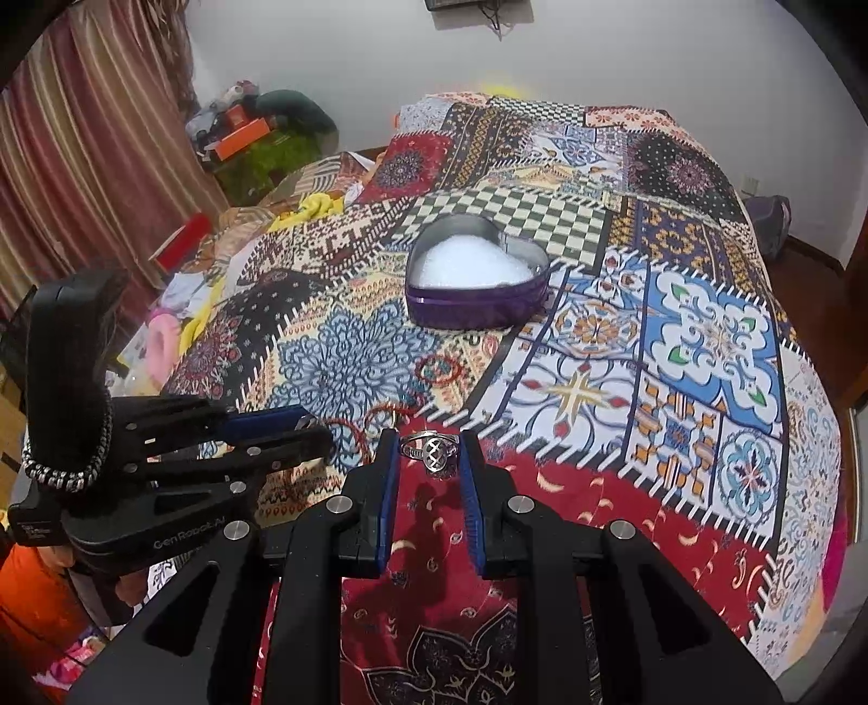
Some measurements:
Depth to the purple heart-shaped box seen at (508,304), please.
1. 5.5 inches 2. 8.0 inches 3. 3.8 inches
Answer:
2.
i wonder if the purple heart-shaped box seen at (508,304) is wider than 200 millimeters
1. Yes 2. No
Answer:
2.
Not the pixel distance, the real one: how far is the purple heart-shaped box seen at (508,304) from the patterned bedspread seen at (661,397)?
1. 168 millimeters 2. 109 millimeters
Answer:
2.
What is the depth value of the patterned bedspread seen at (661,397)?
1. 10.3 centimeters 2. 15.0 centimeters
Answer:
2.
